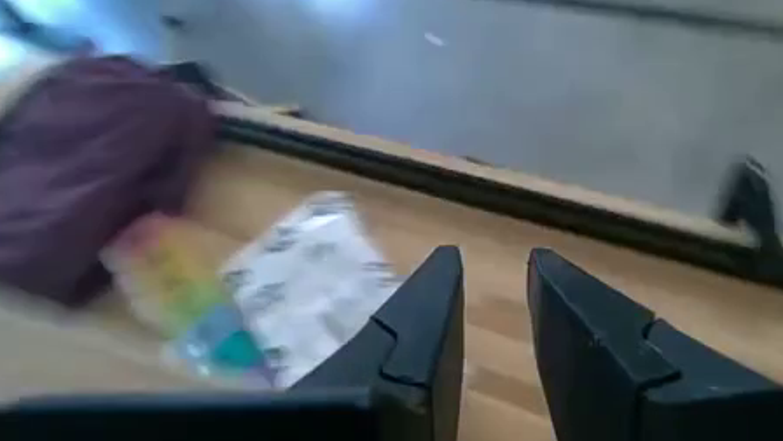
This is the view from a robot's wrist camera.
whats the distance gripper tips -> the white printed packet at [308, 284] 32.8 cm
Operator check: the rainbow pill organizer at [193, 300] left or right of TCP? left
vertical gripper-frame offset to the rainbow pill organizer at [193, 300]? 19.1 cm down
